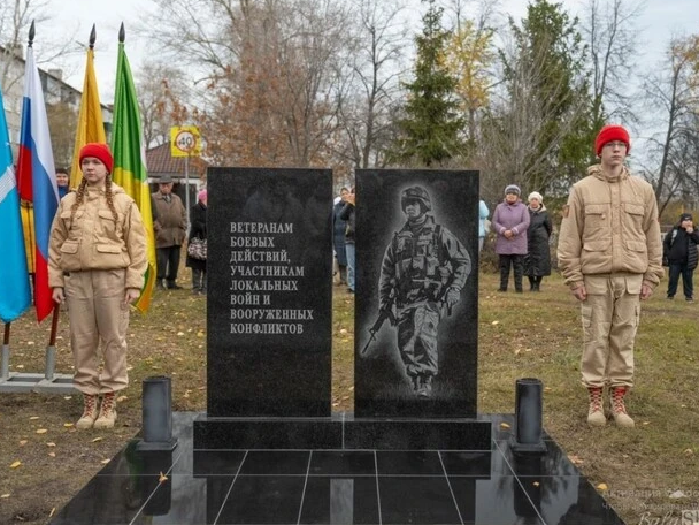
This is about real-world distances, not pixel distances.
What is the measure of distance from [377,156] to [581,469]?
36401 millimetres

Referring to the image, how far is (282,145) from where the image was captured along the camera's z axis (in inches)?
949

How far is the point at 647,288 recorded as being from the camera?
19.2 ft

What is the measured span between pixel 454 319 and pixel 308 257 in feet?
3.55

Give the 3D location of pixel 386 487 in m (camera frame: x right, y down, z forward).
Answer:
(0.21, 1.28, 4.38)

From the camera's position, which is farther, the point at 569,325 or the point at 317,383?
the point at 569,325

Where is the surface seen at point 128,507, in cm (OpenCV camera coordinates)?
(-117, 130, 406)

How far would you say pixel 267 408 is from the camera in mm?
5258

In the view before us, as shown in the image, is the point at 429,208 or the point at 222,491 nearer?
the point at 222,491

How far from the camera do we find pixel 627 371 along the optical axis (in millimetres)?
5911

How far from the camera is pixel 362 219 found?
5225 millimetres

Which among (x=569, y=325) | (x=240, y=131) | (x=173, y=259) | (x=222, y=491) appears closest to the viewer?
(x=222, y=491)

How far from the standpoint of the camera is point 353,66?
32.7m

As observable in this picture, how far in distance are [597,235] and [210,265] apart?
2.85 m

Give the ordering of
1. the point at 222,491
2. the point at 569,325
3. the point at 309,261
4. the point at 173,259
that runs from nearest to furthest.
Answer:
1. the point at 222,491
2. the point at 309,261
3. the point at 569,325
4. the point at 173,259

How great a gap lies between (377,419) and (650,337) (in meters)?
5.36

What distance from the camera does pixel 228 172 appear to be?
203 inches

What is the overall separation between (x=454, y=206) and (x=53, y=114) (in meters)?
47.0

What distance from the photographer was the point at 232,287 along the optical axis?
17.0 ft

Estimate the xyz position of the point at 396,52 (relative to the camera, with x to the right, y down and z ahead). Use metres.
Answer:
(2.38, -10.72, 39.31)

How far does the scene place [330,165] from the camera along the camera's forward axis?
28296mm

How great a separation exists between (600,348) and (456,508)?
2.36 metres

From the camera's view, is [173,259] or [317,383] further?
[173,259]
